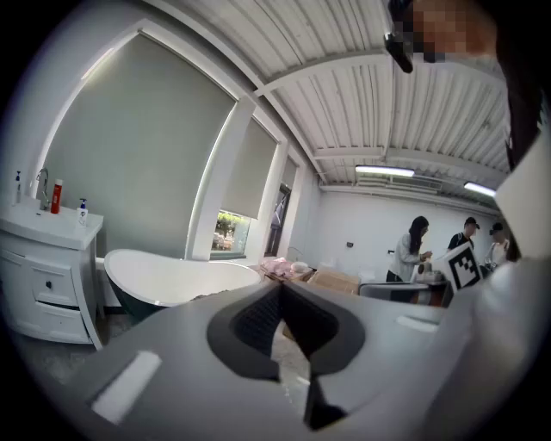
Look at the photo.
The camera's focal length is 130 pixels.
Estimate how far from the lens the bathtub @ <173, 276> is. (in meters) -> 0.9 metres
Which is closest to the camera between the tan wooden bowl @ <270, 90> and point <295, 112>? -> no tan wooden bowl in view
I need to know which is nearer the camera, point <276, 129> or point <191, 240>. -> point <191, 240>
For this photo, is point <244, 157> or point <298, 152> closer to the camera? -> point <244, 157>
